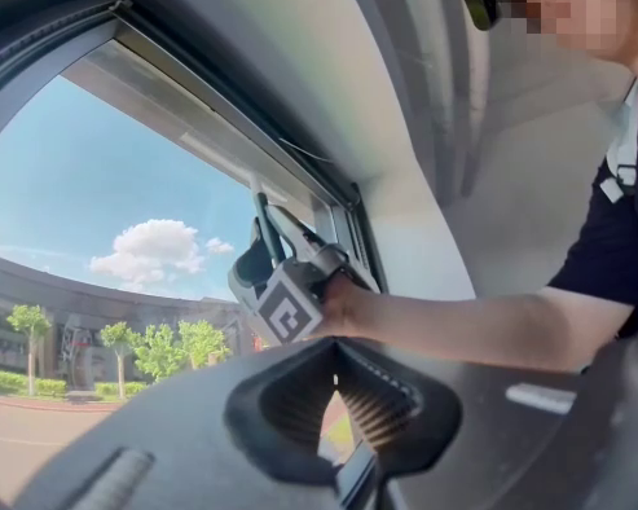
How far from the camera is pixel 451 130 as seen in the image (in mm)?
736

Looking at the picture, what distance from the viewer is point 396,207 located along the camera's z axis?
2.142ft

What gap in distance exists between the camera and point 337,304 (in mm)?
199

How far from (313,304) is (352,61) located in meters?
0.50

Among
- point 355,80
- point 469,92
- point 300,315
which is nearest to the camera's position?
point 300,315

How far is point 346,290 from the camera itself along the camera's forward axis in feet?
0.67

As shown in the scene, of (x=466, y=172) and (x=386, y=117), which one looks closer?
(x=386, y=117)

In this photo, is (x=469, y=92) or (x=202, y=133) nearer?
(x=202, y=133)

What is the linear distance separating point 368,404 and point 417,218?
0.64 m

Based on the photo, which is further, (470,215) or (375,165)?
(470,215)

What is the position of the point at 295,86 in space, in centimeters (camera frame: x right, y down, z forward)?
(-5.8, -39.0, 36.4)

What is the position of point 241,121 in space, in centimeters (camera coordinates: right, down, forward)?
(-15.4, -25.9, 32.2)

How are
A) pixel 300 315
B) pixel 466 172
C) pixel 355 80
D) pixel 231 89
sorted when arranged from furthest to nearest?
pixel 466 172
pixel 355 80
pixel 231 89
pixel 300 315

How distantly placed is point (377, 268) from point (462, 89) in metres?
0.83

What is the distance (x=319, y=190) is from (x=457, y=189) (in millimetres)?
1246

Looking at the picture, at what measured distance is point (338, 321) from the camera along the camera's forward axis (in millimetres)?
198

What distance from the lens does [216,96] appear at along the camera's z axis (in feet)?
0.86

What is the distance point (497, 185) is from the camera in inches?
43.37

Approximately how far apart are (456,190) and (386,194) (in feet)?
3.26

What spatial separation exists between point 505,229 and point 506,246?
122 millimetres

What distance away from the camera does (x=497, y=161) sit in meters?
1.05

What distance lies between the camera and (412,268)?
1.925ft

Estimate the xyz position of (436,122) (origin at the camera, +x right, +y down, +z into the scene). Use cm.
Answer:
(53.6, -60.2, 69.6)
